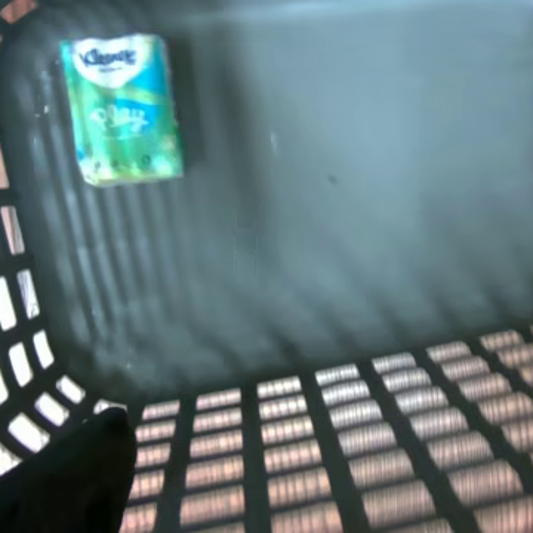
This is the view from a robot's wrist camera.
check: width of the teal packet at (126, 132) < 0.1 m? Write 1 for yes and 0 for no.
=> 1
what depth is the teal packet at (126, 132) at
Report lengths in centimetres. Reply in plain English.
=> The teal packet at (126, 132) lies at roughly 25.3 cm from the camera.
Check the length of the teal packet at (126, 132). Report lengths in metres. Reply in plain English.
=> In the real world, the longest dimension of the teal packet at (126, 132) is about 0.075 m.
